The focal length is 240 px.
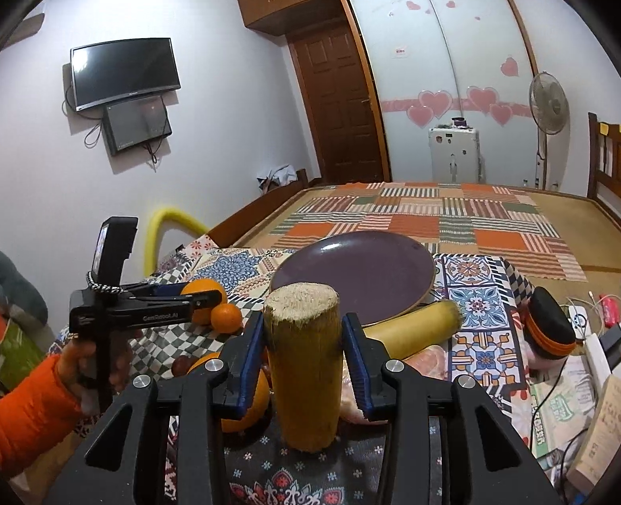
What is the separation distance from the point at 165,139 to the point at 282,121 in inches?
57.54

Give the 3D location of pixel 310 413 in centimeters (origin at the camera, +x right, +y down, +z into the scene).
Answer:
(0.1, 8.2, 10.6)

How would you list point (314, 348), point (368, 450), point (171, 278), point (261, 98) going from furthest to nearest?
point (261, 98) → point (171, 278) → point (368, 450) → point (314, 348)

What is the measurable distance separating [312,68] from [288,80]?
32.3 centimetres

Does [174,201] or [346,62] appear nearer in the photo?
[174,201]

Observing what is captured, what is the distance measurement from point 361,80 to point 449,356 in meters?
2.791

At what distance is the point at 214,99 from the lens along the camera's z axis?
1.508 m

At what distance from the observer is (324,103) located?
96.66 inches

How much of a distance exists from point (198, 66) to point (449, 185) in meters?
1.886

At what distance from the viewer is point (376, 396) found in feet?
0.208

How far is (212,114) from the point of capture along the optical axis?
1.522 m

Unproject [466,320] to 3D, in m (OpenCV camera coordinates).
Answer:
(0.156, 0.065, 0.201)

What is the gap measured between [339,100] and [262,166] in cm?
122.9

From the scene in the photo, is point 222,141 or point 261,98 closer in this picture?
point 222,141

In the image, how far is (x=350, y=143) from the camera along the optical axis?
2.598 m

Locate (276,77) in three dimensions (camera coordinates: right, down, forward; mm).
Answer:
(-355, -1931, 2187)

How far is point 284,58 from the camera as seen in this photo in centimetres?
227.3

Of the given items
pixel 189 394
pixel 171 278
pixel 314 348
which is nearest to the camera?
pixel 189 394

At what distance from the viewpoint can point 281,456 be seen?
12.8 centimetres

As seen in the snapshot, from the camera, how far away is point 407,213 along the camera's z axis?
897 millimetres

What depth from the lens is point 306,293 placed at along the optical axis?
0.362 ft

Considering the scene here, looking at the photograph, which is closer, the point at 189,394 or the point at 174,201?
the point at 189,394

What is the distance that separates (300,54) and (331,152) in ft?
4.301
